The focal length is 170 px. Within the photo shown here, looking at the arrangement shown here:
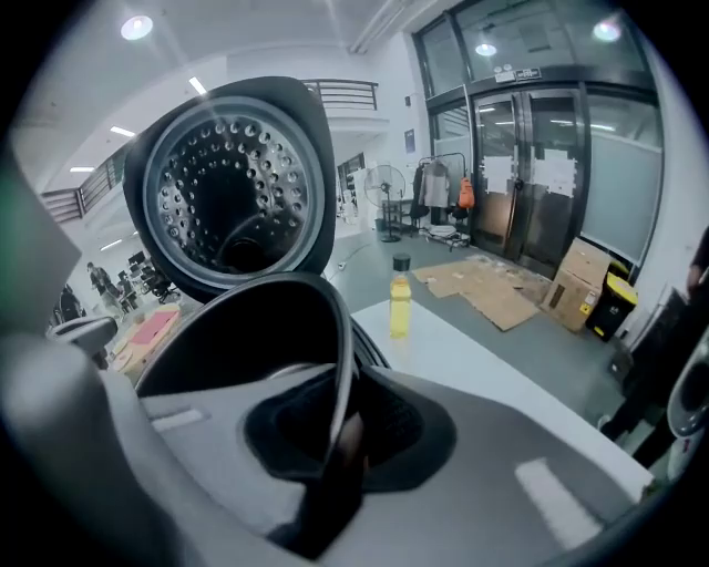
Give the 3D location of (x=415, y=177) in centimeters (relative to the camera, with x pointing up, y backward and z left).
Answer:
(187.5, -256.4, -104.2)

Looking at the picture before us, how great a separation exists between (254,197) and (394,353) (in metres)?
0.388

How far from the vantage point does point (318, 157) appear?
0.146 metres

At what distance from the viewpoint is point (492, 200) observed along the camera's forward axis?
1.998m

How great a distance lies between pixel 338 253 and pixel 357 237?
0.913m

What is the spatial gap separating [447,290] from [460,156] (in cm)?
212.5

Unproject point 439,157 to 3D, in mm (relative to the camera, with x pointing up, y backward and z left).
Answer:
(2164, -2285, -1411)

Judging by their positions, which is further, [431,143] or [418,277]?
[431,143]

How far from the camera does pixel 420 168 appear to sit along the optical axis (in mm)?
2465

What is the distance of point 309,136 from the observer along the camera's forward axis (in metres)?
0.131

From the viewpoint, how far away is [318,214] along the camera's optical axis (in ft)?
0.599

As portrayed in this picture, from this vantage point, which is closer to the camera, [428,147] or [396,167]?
[428,147]

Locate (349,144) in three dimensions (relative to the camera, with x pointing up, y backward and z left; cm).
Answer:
(397.2, -393.3, 21.0)

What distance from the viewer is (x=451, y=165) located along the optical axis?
2.213 meters

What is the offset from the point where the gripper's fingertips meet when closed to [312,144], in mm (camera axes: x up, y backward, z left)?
(194, -30, 37)

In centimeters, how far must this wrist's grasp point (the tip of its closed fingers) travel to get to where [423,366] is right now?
29.9

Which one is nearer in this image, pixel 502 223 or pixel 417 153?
pixel 502 223

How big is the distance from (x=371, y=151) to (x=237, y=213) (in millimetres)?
5140

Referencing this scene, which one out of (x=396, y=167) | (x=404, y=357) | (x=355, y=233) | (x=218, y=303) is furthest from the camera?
(x=355, y=233)

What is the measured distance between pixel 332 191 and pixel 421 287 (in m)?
1.798

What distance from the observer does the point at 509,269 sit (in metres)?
1.840

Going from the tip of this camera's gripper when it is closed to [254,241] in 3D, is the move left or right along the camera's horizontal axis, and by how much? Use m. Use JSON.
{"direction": "left", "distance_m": 0.105}

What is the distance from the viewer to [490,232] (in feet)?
7.329

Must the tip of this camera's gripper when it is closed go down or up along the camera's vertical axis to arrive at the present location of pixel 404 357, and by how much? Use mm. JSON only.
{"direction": "down", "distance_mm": 115}

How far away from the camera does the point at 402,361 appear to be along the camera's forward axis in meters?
0.345

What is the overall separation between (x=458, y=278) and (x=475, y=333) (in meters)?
0.866

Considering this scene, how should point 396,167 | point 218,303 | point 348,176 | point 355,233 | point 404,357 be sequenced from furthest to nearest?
point 348,176 > point 355,233 > point 396,167 > point 404,357 > point 218,303
